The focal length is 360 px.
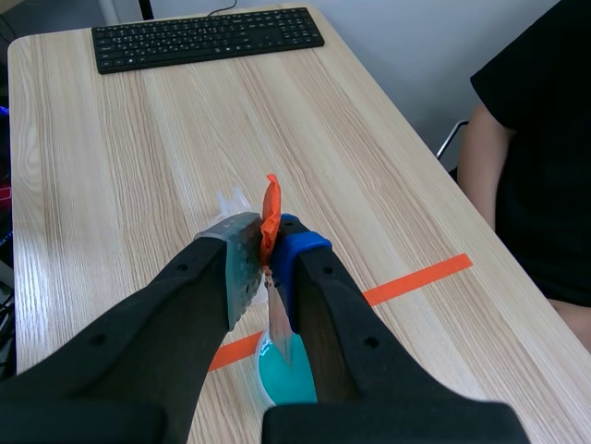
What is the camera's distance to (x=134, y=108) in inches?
22.66

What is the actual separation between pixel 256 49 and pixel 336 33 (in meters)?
0.187

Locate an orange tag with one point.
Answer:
[271,216]

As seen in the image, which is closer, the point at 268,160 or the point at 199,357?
the point at 199,357

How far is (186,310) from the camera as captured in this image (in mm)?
82

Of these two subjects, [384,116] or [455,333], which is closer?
[455,333]

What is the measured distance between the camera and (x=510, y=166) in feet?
2.069

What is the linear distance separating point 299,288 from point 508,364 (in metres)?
0.433

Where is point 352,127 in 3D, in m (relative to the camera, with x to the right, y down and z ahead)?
(0.086, -0.156, 0.607)

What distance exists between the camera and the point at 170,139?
1.807 ft

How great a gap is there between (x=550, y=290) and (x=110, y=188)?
71.7 centimetres

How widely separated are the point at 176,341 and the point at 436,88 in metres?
0.948

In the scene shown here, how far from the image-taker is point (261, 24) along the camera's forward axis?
71.3 centimetres

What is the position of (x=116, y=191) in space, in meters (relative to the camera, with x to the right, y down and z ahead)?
(-0.252, -0.040, 0.491)

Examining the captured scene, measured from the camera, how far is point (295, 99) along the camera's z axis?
63.0cm

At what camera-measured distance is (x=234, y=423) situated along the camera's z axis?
361 millimetres

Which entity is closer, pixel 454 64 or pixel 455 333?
pixel 455 333

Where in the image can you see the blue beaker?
(282, 374)

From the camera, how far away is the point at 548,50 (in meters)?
0.537
